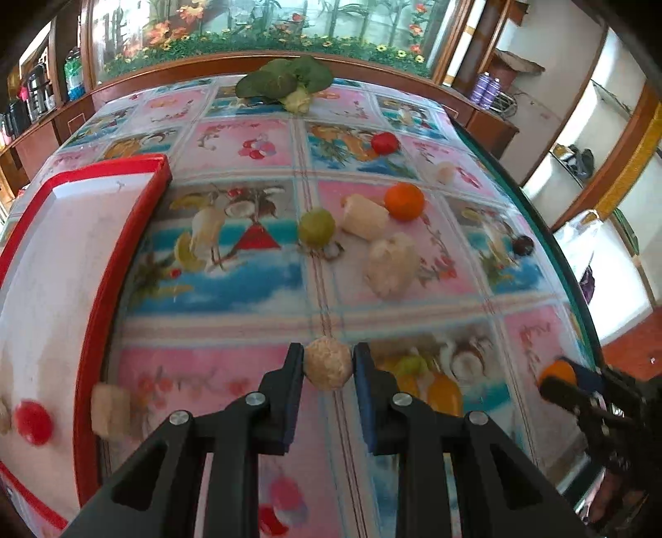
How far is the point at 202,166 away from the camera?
0.676 ft

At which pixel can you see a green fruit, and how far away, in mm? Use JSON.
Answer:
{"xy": [316, 228], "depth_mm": 163}

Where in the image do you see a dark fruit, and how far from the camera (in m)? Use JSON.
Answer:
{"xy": [523, 245], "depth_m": 0.220}

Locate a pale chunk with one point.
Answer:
(111, 408)

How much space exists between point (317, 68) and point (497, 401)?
1.459 ft

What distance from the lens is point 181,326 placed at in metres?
0.13

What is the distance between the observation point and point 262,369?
12.9cm

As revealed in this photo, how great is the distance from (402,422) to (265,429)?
0.146 feet

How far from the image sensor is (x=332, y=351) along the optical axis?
0.377ft

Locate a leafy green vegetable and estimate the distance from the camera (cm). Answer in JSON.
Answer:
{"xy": [290, 80], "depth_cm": 26.1}

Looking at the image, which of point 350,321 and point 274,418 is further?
point 350,321

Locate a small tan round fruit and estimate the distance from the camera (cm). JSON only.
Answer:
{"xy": [328, 368], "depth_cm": 11.1}

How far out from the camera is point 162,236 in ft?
0.52

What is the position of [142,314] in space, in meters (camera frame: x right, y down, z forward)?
(-0.116, 0.018, 0.128)

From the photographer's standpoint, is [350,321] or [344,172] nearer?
[350,321]

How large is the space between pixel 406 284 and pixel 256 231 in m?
0.11

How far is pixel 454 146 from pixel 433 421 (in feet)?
1.47

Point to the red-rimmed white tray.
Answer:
[95, 323]

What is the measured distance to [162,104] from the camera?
280 mm

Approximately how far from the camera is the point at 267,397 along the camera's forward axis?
81 millimetres

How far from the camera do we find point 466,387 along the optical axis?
0.470 feet

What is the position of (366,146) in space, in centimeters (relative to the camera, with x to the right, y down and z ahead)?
(4.7, -16.8, 27.5)

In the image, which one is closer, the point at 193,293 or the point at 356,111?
the point at 193,293
